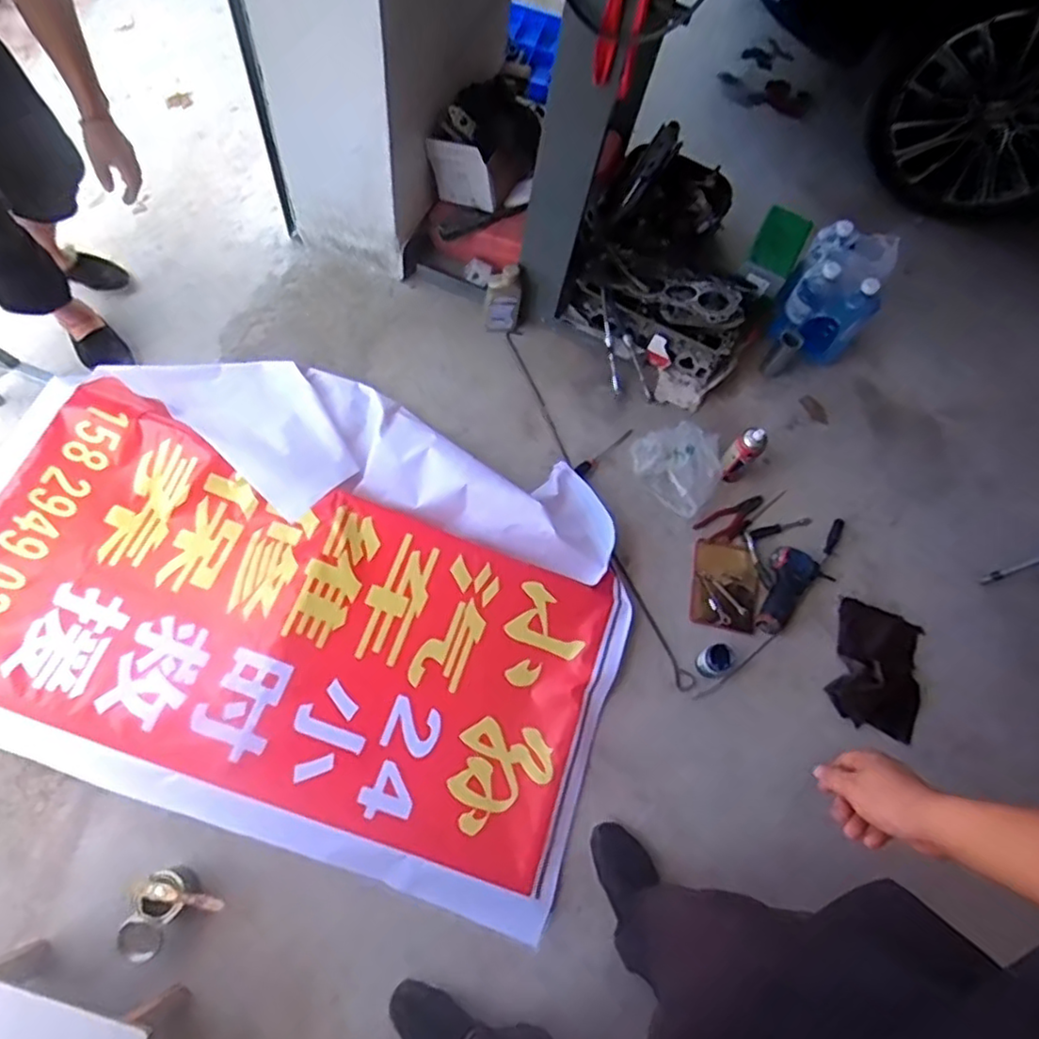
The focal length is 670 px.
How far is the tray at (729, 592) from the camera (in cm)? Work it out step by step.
Endpoints: (724, 542), (724, 630)
True span ≈ 19.6 cm
Span in pixels = 630 − 542 = 88 px
Distance = focal length × true span ÷ span in pixels = 670 × 19.6 ÷ 88 = 149.2 cm
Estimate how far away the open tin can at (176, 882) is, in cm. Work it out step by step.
Endpoints: (187, 867), (144, 919)
True span ≈ 11.3 cm
Span in pixels = √((187 − 144)² + (919 − 867)²) = 67 px
Distance = focal length × true span ÷ span in pixels = 670 × 11.3 ÷ 67 = 113.0 cm
